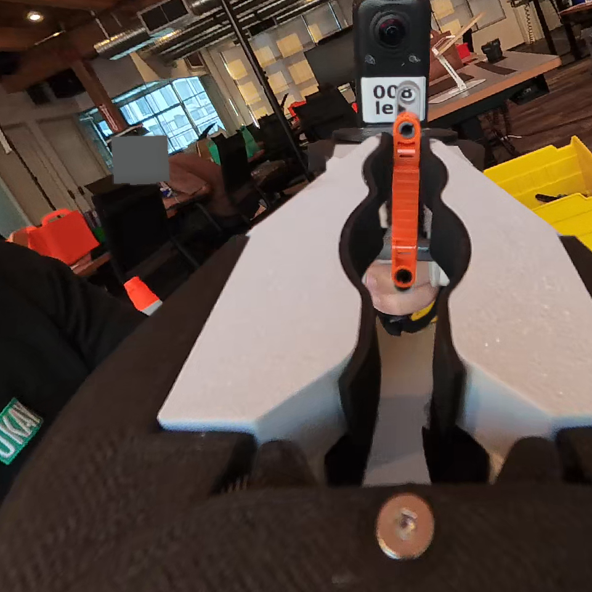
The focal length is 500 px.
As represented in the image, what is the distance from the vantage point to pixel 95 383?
8.1 centimetres

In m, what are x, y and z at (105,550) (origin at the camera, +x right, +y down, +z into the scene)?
(-0.018, 0.024, 0.065)

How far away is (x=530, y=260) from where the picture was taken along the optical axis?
83 millimetres

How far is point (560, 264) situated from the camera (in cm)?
8.1

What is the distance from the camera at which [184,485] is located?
68mm

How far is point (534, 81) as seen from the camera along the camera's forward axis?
1.650 meters

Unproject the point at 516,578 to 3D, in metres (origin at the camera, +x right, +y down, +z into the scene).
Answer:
(0.021, 0.026, 0.050)

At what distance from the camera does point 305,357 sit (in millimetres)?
78

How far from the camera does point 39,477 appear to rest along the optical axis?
0.240 ft

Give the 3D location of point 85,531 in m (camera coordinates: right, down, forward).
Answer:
(-0.020, 0.023, 0.067)

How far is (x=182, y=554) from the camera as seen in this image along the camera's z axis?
5.9 centimetres

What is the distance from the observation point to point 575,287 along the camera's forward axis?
76mm
